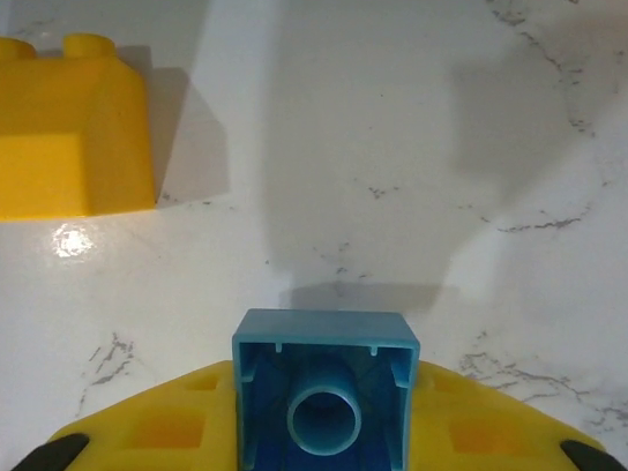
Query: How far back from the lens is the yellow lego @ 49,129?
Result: Around 6.9 centimetres.
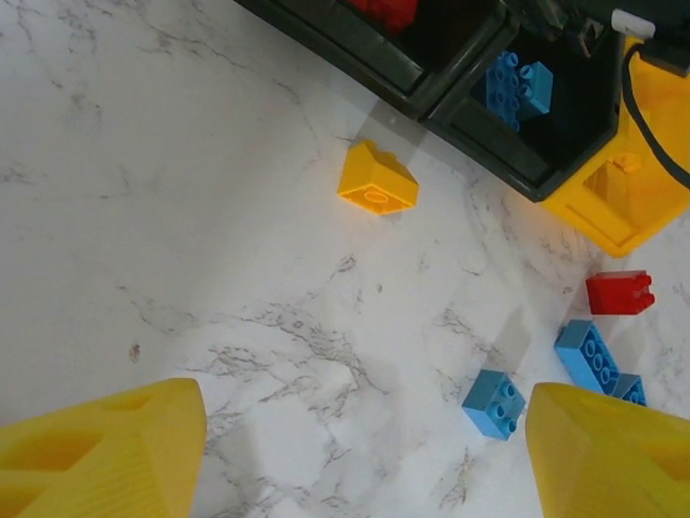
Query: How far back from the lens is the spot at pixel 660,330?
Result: Around 50.0 centimetres.
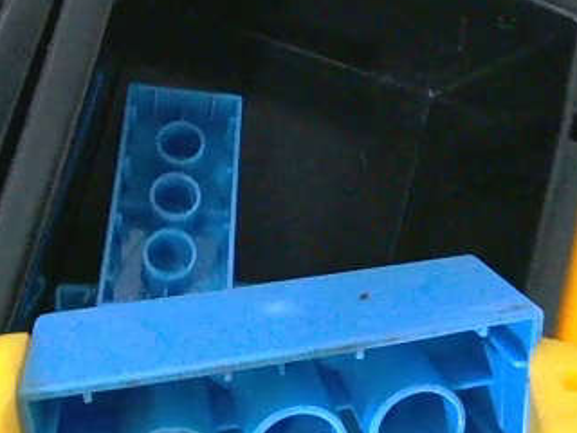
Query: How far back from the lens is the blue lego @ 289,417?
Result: Around 9.4 centimetres.
